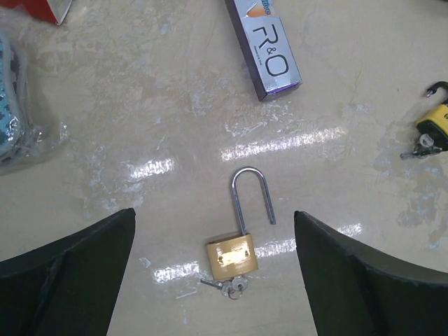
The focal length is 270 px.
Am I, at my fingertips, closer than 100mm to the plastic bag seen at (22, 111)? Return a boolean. False
